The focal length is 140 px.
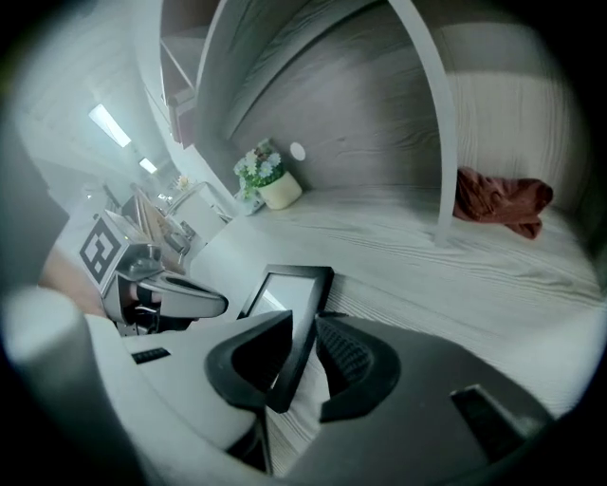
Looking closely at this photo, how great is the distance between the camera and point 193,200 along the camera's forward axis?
122.0 centimetres

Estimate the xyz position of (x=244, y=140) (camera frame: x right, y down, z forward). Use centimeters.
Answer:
(-20.9, -34.9, 42.0)

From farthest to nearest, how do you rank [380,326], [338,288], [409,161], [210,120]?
[210,120]
[409,161]
[338,288]
[380,326]

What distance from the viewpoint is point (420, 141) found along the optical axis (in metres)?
0.151

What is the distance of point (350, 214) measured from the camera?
24.1 cm

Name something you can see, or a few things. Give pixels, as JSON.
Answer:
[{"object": "red cloth", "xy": [503, 204]}, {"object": "upright divider", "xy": [447, 161]}]

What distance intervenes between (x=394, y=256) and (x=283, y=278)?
14.5 centimetres

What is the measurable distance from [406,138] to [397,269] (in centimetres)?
19.6

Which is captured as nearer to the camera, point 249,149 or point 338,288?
point 338,288

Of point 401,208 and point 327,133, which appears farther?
point 327,133

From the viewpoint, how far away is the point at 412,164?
0.609 feet

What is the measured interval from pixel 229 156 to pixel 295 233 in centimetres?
47.8

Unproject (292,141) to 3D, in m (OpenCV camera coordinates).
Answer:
(-0.029, -0.245, 0.317)

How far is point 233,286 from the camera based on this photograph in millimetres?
260

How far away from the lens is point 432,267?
0.115 m

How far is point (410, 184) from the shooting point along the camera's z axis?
0.693 feet

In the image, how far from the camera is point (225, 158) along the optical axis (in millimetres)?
482

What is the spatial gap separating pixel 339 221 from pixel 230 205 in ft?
5.438
